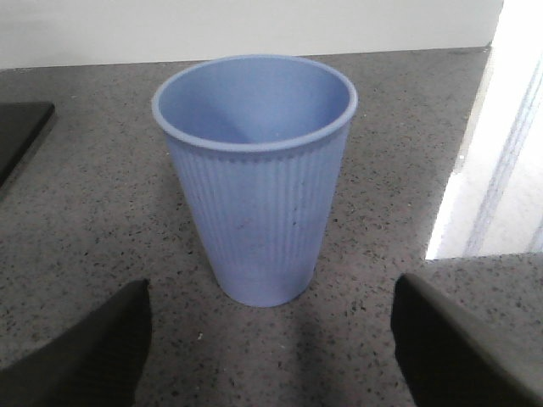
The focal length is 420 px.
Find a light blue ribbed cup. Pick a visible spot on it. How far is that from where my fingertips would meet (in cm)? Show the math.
Where the fingertips would meet: at (279, 308), depth ~ 11.7 cm
Light blue ribbed cup: at (255, 125), depth ~ 21.8 cm
Forward = object depth - fingertip depth = 21.8 - 11.7 = 10.1 cm
Right of the fingertips ~ -1.0 cm
Down from the fingertips ~ -6.8 cm
Total distance = sqrt(forward**2 + right**2 + down**2) = sqrt(10.1**2 + (-1.0)**2 + (-6.8)**2) = 12.2 cm
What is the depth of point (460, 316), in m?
0.090
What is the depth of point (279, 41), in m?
0.468
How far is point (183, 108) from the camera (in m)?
0.188
